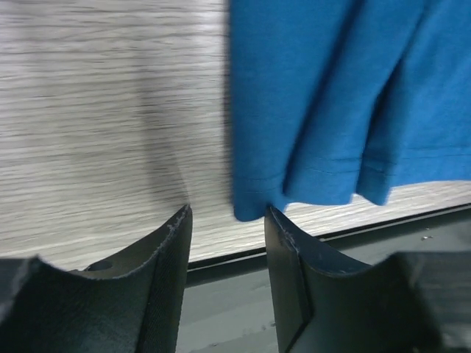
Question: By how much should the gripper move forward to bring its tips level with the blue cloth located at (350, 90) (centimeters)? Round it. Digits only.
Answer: 4

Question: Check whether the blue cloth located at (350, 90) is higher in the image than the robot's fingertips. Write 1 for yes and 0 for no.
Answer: 1

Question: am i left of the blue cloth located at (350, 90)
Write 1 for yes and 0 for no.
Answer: 1

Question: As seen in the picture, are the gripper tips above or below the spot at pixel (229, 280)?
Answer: above

